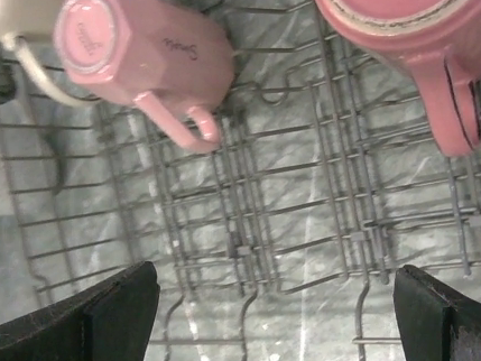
If the camera were level and pointing due north, would the dark pink-red cup at (x=418, y=5) be toward the west or east? -> east
Between saying the dark pink-red cup at (x=418, y=5) is on the photo's right and saying it is on the photo's left, which is the mistake, the second or the first? -> the second
